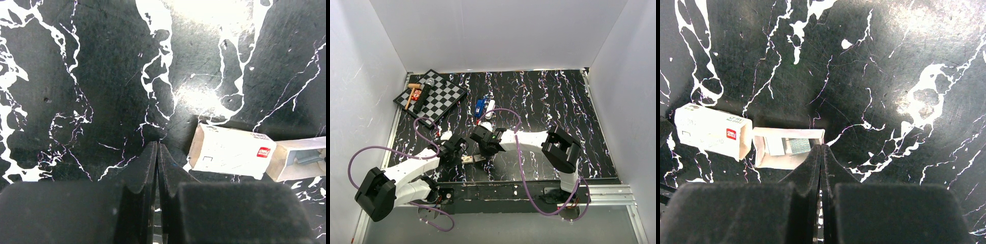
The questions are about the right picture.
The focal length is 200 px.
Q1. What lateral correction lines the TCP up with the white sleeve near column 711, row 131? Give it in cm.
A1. 8 to the left

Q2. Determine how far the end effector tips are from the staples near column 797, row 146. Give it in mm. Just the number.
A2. 22

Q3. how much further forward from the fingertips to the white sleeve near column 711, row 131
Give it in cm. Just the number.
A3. 1

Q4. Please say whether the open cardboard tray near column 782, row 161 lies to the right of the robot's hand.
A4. No.

